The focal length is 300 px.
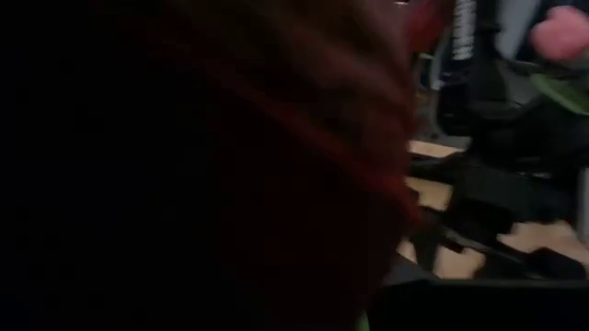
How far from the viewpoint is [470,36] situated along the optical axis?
1.155 feet

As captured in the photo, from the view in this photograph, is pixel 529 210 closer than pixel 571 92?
Yes

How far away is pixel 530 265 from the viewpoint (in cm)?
26.9

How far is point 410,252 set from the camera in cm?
32.5

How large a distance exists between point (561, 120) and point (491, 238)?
0.394 feet

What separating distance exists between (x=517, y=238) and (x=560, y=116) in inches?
11.23

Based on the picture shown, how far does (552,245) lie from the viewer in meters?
0.459

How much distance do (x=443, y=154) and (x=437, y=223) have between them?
0.400 meters

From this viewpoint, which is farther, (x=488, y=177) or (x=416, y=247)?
(x=416, y=247)

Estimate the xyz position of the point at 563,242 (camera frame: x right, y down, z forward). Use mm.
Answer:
(426, 118, 470)

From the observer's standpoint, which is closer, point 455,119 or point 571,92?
point 571,92

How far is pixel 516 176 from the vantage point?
246 mm

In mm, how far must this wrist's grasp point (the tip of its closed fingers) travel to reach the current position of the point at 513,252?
261

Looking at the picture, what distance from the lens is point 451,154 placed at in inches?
23.17

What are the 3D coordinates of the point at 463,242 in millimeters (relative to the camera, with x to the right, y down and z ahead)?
(165, 73, 292)

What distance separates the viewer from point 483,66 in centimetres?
34.9

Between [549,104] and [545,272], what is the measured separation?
0.494 ft

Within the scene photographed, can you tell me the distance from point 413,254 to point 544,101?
190 mm

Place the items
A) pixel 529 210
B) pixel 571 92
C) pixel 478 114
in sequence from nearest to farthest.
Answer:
pixel 529 210, pixel 571 92, pixel 478 114

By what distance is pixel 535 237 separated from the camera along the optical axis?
47.2 centimetres

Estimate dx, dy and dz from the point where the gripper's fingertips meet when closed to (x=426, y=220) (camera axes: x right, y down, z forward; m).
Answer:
(0.120, 0.033, 0.187)

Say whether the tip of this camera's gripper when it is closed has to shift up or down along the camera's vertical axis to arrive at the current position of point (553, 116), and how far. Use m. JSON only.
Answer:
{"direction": "up", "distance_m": 0.065}

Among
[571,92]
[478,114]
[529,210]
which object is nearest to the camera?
[529,210]

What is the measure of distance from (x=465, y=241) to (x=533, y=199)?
7.4 cm

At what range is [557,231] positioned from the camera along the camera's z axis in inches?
19.33

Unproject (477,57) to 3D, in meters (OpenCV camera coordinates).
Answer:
(0.214, -0.131, 0.350)
